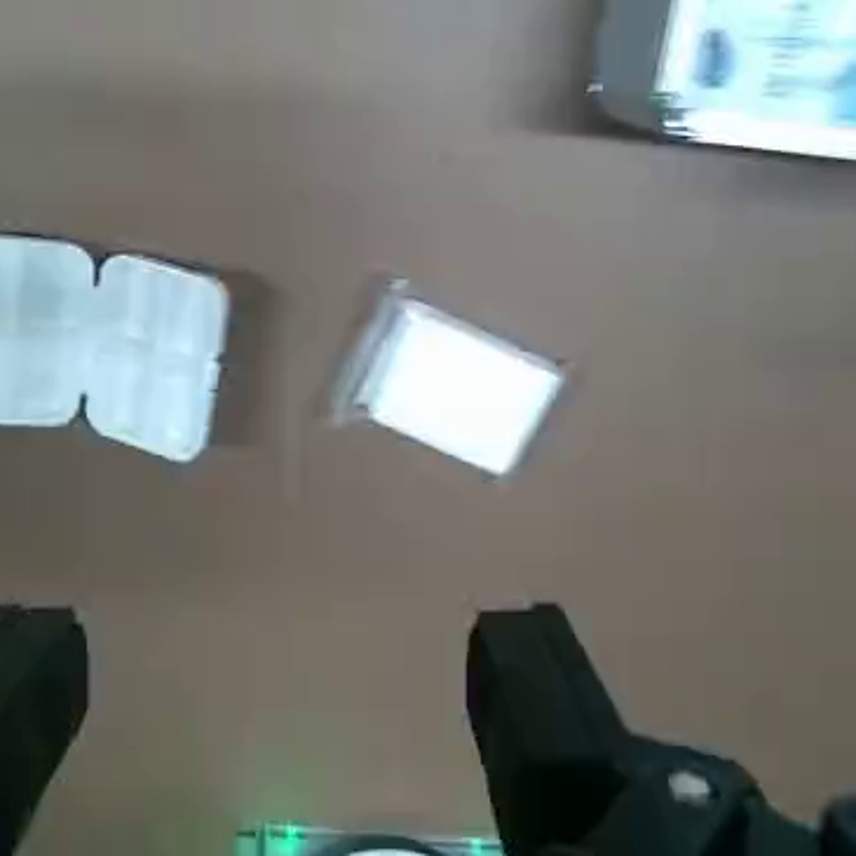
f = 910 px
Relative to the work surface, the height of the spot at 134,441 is 21 millimetres.
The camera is 516 millimetres above the work surface.
